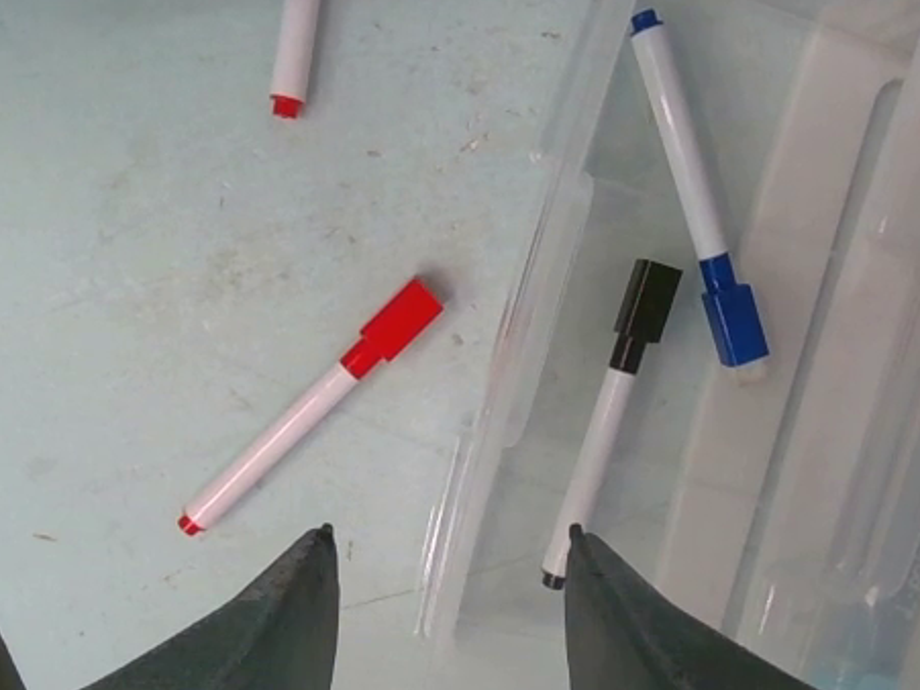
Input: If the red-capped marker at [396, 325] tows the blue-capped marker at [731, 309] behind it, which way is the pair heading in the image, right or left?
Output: left
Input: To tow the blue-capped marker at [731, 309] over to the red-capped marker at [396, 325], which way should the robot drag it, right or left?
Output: left
